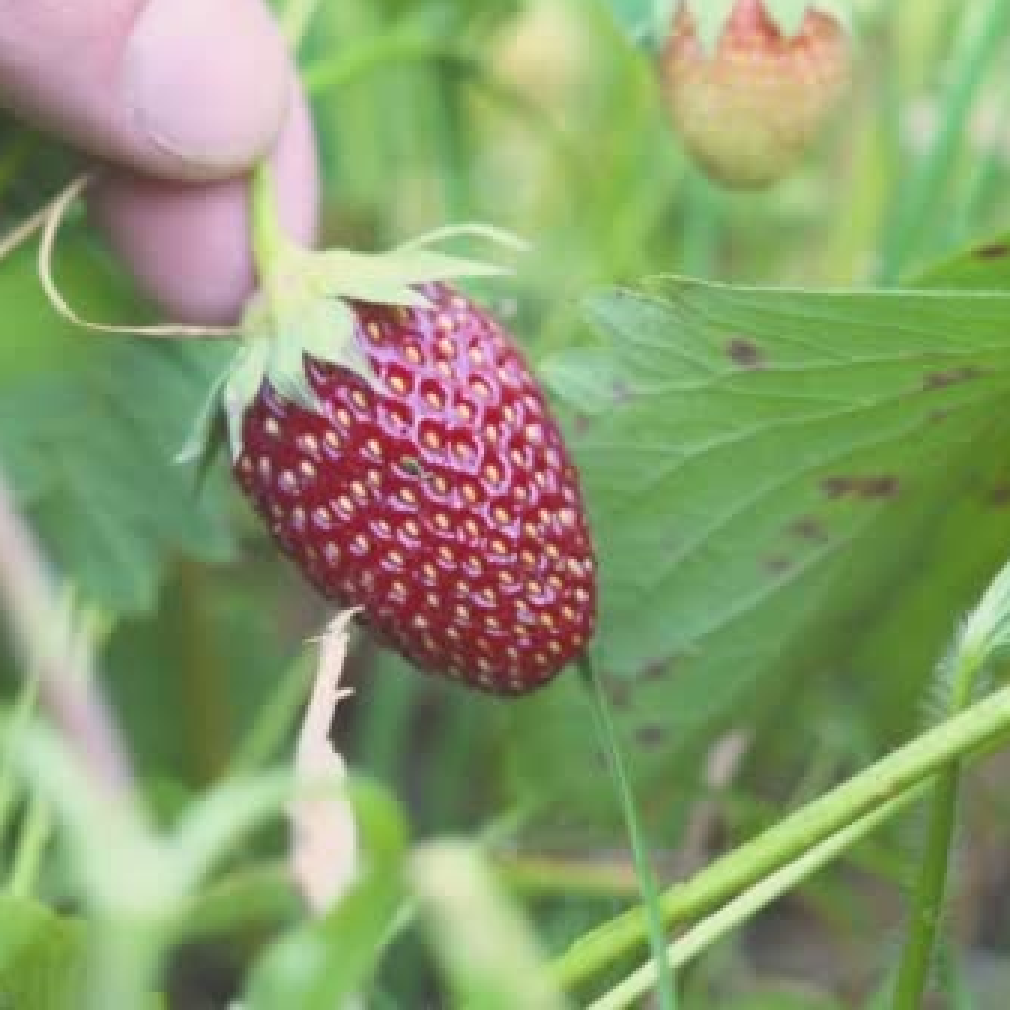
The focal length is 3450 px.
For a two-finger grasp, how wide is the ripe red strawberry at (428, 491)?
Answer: I'd estimate 0.7 inches.
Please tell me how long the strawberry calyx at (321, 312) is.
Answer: I'd say 1.0 inches.
